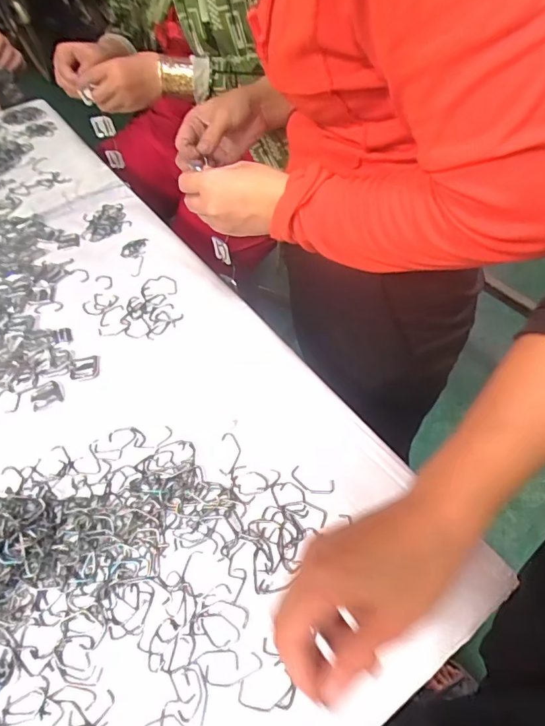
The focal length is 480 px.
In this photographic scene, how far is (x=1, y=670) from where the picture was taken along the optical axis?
35.3cm

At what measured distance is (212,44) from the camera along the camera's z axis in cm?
75.1

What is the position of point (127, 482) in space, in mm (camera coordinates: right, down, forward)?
(-134, 110, 441)

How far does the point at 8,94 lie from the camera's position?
1.01 meters

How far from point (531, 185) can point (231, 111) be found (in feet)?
1.14

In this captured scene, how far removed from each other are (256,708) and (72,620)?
0.15m

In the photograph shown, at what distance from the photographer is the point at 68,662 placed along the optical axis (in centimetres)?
35.6

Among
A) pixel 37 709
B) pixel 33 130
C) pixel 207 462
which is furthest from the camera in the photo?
pixel 33 130

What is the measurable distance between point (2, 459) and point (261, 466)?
0.831 feet

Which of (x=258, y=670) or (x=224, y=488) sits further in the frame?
(x=224, y=488)

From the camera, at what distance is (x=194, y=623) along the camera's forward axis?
365 mm

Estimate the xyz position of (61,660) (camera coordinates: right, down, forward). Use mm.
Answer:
(-157, 221, 357)

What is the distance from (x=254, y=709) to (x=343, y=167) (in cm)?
44.2

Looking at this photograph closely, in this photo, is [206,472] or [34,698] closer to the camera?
[34,698]

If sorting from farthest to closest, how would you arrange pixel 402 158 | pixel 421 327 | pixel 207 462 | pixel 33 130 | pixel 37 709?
pixel 33 130, pixel 421 327, pixel 207 462, pixel 402 158, pixel 37 709

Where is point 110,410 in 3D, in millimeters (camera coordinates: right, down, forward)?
(-167, 49, 493)

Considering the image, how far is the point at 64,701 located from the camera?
0.34 m

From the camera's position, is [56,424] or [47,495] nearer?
[47,495]

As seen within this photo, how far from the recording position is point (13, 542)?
0.39 metres

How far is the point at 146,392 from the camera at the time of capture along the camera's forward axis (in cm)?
51.0

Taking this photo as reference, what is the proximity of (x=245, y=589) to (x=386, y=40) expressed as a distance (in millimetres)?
390

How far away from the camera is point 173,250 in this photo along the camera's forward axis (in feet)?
2.16

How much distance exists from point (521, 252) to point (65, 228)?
0.62 meters
